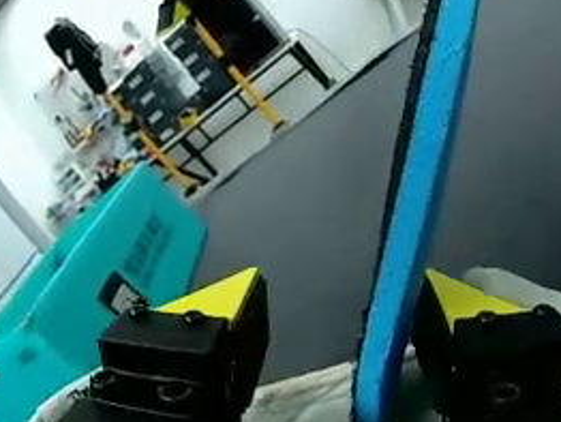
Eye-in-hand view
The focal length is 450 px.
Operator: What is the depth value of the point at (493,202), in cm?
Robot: 32 centimeters.
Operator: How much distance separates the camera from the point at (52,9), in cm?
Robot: 302 centimeters or so.
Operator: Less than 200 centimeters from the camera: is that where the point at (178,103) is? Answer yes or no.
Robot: no
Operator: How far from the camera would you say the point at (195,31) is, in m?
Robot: It's 2.33 meters away.
